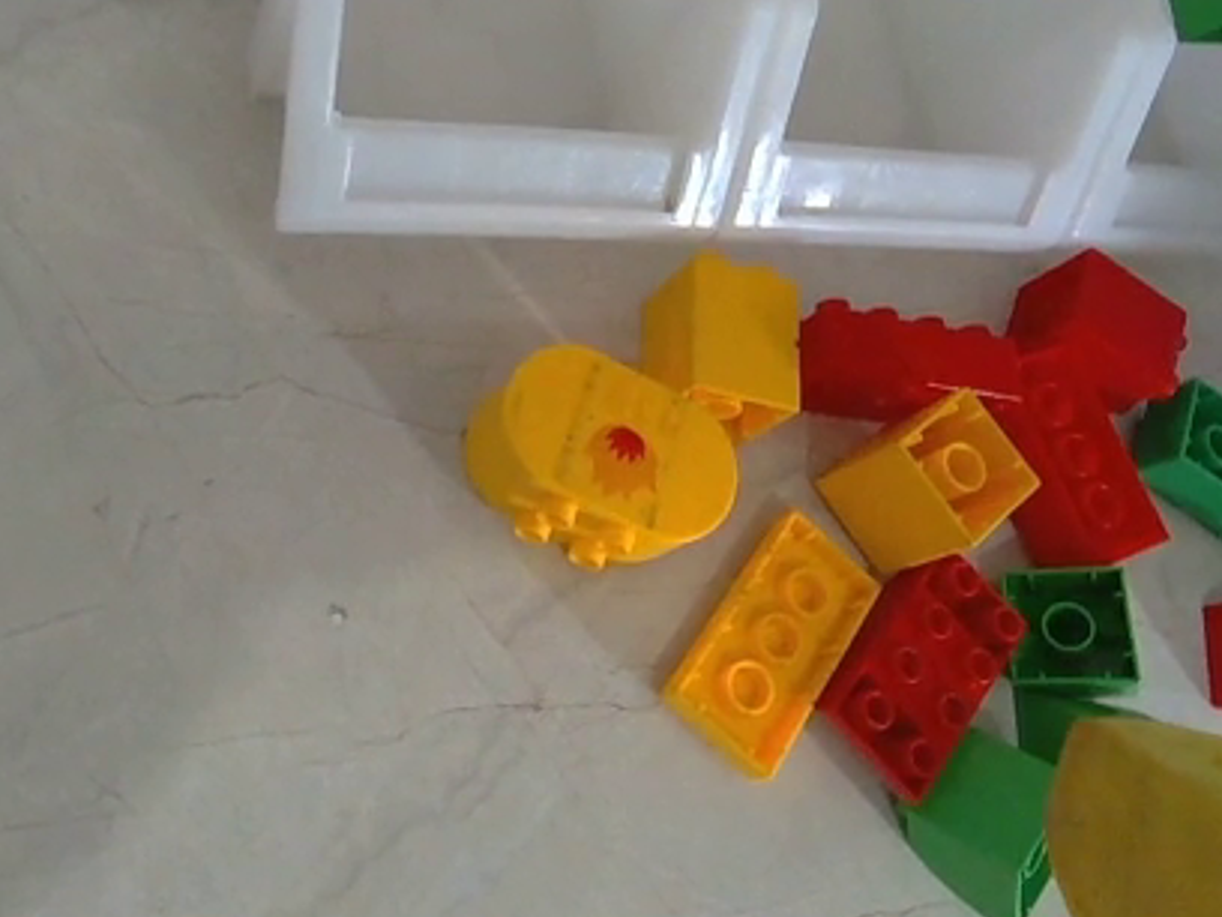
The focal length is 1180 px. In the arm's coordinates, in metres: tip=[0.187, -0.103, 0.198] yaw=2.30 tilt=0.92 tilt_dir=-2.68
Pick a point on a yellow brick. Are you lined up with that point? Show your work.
Yellow brick: pixel (750, 681)
Spot straight below the gripper: (176, 844)
Gap right in the image ≈ 0.138 m
Gap up in the image ≈ 0.038 m
Image right, in the arm's axes = (cos(yaw), sin(yaw)) = (cos(2.30), sin(2.30)) = (-0.666, 0.746)
Image up, in the arm's axes = (-sin(yaw), cos(yaw)) = (-0.746, -0.666)
Move = gap right × image right + gap up × image up = 0.138 × (-0.666, 0.746) + 0.038 × (-0.746, -0.666) = (-0.120, 0.078) m
Goal = tip + move = (0.187, -0.103) + (-0.120, 0.078) = (0.067, -0.025) m
Length of the move = √((-0.120)² + 0.078²) = 0.143 m
Lined up (within 0.02 m)? 0.143 ≥ 0.02, so no
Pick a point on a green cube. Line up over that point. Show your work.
Green cube: pixel (1208, 457)
Spot straight below the gripper: (176, 844)
Gap right in the image ≈ 0.299 m
Gap up in the image ≈ 0.108 m
Image right, in the arm's axes = (cos(yaw), sin(yaw)) = (cos(2.30), sin(2.30)) = (-0.666, 0.746)
Image up, in the arm's axes = (-sin(yaw), cos(yaw)) = (-0.746, -0.666)
Move = gap right × image right + gap up × image up = 0.299 × (-0.666, 0.746) + 0.108 × (-0.746, -0.666) = (-0.280, 0.151) m
Goal = tip + move = (0.187, -0.103) + (-0.280, 0.151) = (-0.093, 0.048) m
Length of the move = √((-0.280)² + 0.151²) = 0.318 m
Lined up before moving (within 0.02 m)? 0.318 ≥ 0.02, so no
